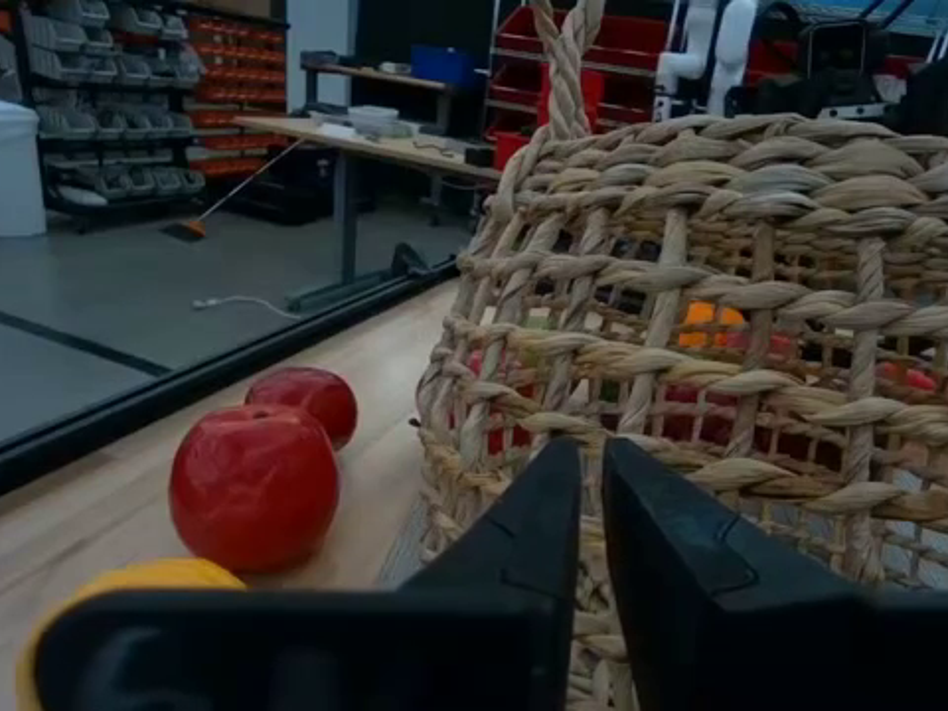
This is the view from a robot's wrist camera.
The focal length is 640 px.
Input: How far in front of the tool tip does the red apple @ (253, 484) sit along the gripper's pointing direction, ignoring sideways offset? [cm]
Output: About 15.0 centimeters.
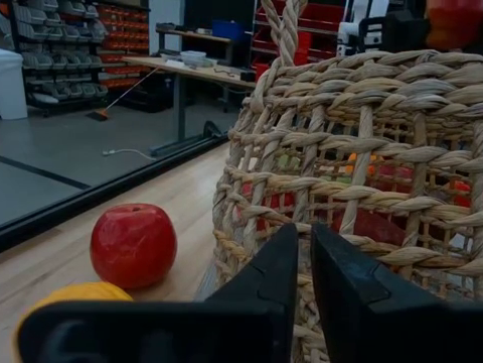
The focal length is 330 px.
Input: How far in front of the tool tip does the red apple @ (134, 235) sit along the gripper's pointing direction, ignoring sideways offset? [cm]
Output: About 15.8 centimeters.
